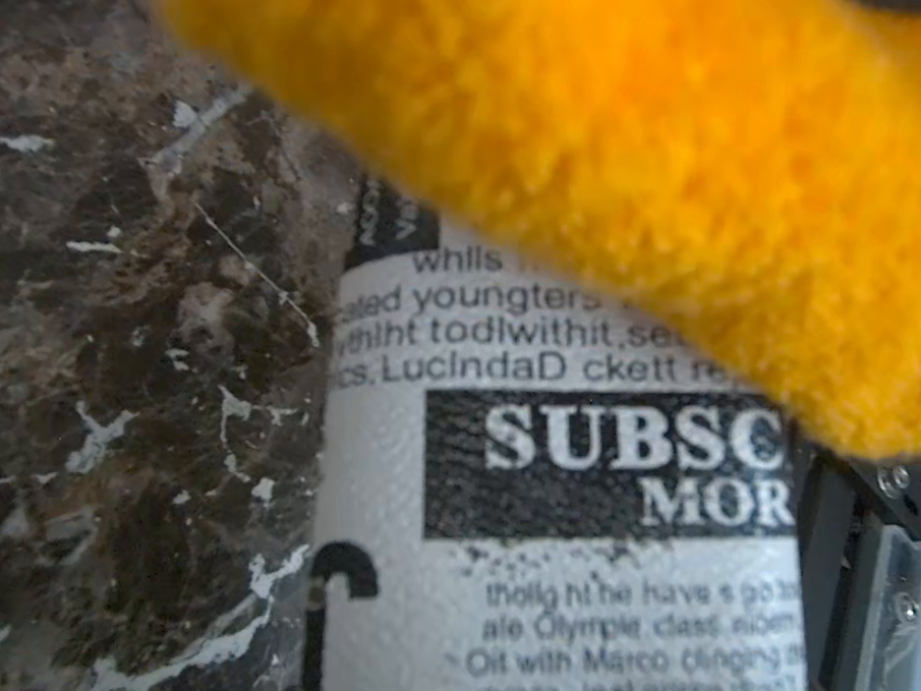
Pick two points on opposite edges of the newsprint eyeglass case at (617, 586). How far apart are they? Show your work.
Actual span ≈ 5.6 cm
Edge pixels: (309, 561), (799, 602)
Span in pixels = √((799 - 309)² + (602 - 561)²) = 492 px
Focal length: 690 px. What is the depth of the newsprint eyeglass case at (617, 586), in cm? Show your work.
Distance from the camera = focal length · actual span / span in pixels = 690 · 5.6 / 492 = 7.9 cm
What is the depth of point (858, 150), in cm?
6.5
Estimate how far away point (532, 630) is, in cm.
7.3
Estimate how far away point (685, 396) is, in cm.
7.9
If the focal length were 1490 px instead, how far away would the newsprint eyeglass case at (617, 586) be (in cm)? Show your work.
Distance from the camera = focal length · actual span / span in pixels = 1490 · 5.6 / 492 = 17.0 cm
